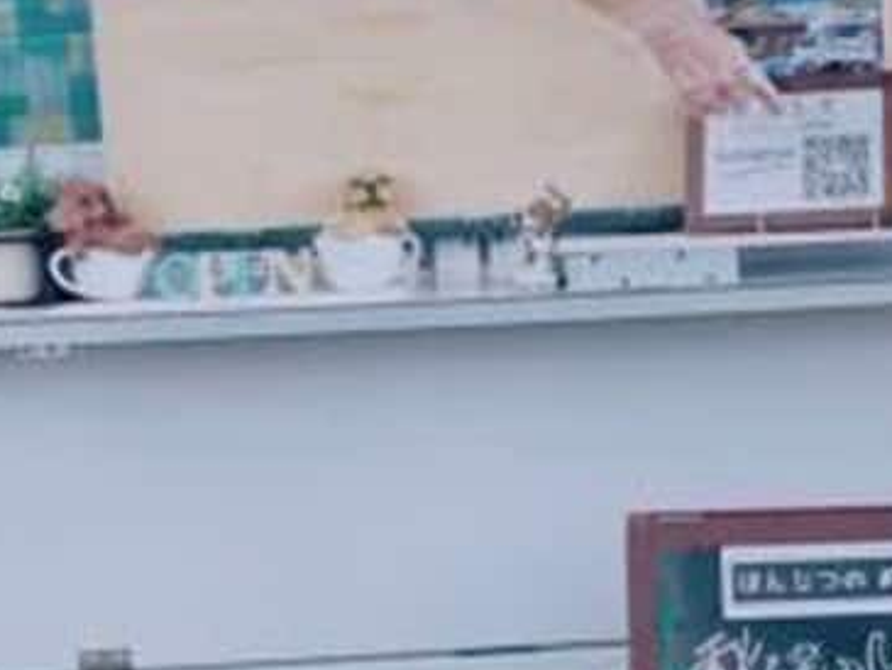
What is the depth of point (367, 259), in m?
3.04
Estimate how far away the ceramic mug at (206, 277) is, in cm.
307.4
